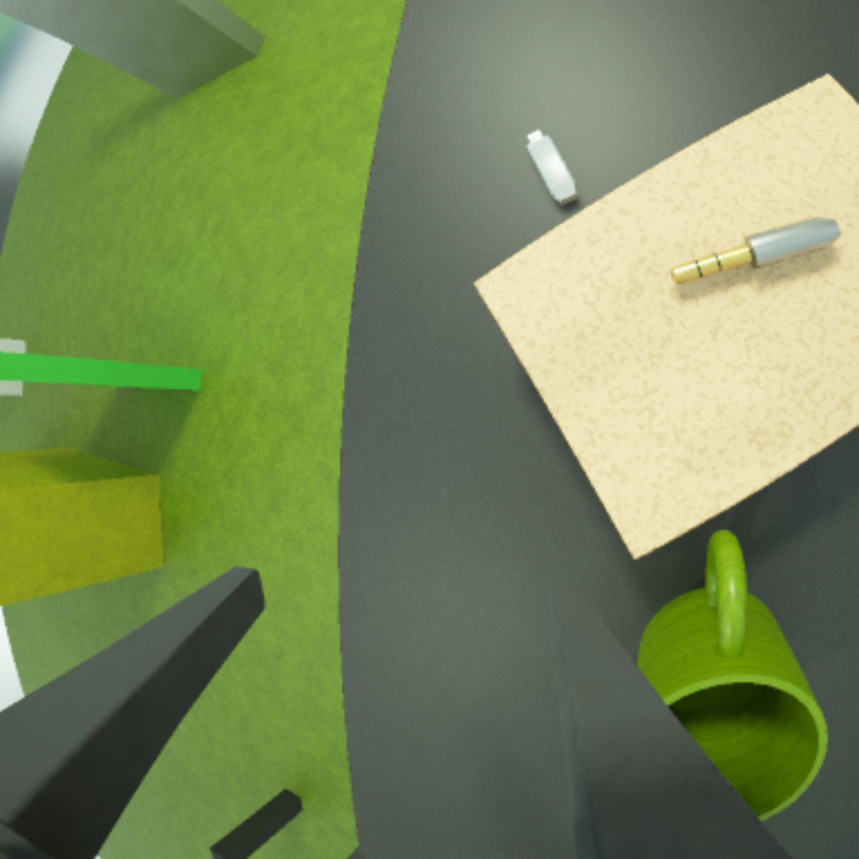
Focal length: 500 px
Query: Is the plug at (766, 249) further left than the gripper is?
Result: no
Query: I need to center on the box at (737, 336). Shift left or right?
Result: right
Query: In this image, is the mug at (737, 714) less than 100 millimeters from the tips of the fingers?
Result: no
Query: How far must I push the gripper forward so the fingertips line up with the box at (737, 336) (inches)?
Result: 2.2
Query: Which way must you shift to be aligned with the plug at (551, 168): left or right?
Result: right
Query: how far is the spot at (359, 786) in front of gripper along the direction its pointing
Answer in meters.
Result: 0.112
